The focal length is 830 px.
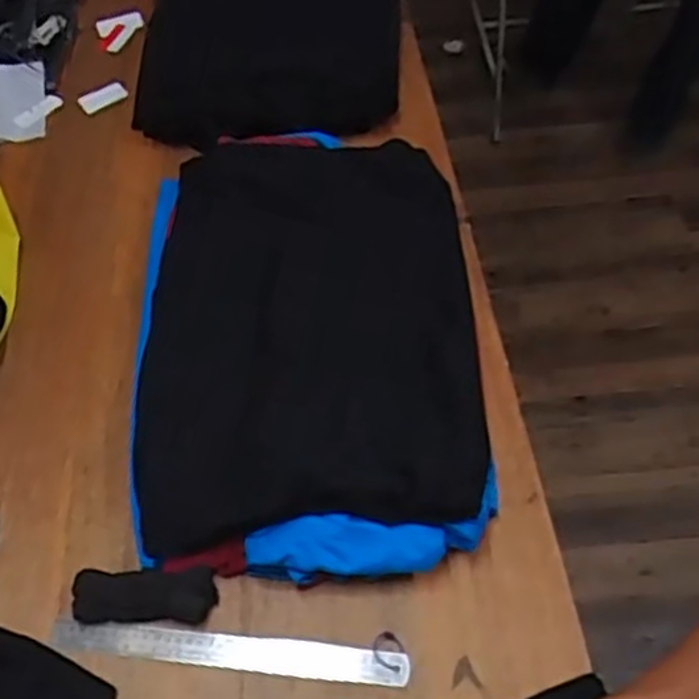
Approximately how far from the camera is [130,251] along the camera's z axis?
1.041 metres

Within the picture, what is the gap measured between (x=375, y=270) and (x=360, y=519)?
1.040 feet

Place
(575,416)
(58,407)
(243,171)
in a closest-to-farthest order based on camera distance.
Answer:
1. (58,407)
2. (243,171)
3. (575,416)

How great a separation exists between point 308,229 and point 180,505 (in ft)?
1.246

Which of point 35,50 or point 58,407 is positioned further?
point 35,50

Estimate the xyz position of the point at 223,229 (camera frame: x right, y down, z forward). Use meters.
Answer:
(-0.150, -0.142, 0.985)

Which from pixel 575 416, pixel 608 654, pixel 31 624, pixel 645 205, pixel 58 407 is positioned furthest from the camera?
pixel 645 205

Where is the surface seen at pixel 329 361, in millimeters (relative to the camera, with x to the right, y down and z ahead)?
(-21, 12, 865)

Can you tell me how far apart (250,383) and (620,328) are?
52.13 inches

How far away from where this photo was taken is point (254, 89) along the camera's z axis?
1.070 meters

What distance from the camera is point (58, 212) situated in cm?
108.5

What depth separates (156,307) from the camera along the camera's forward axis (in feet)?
2.990

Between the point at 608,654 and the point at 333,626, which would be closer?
the point at 333,626

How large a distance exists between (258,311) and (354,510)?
26.3cm

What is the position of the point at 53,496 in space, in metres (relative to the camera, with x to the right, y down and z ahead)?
(-0.304, 0.150, 0.839)

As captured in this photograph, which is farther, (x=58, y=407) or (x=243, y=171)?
(x=243, y=171)

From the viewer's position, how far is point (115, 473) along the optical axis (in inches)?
33.46

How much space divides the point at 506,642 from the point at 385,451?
20.1 centimetres

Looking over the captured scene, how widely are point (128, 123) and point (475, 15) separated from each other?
5.526 feet

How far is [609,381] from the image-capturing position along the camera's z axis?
1.851m

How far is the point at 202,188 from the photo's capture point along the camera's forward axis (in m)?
1.022

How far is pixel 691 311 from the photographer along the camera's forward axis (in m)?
1.975

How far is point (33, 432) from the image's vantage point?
88.0 centimetres
